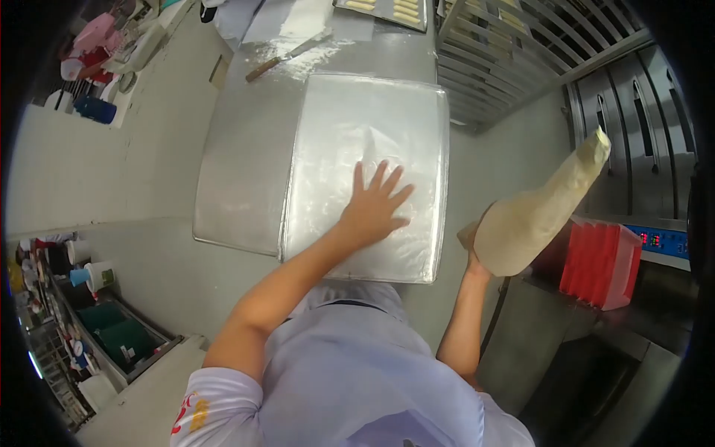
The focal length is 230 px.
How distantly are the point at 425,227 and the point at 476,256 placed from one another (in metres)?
0.127

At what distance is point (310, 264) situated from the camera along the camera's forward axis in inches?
14.19

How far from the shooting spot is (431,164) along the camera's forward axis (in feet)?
1.528

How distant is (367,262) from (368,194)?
143 millimetres

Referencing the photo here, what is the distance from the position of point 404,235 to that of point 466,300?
18.8 centimetres

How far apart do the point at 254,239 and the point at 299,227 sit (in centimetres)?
25.0

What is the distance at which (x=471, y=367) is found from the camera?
0.342 meters

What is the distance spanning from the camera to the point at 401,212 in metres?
0.467

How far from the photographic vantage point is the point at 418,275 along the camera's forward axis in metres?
0.475

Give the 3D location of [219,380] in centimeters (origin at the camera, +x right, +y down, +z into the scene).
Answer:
(-15.1, 17.0, 17.5)

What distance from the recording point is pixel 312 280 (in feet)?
1.210

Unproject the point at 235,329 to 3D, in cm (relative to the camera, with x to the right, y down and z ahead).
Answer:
(-16.9, 14.3, 26.3)

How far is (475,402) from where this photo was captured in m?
0.192

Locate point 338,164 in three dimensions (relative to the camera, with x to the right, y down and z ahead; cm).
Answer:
(-3.7, -12.8, 45.9)

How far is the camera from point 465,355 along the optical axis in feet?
1.160

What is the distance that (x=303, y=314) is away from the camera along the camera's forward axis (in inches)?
15.86
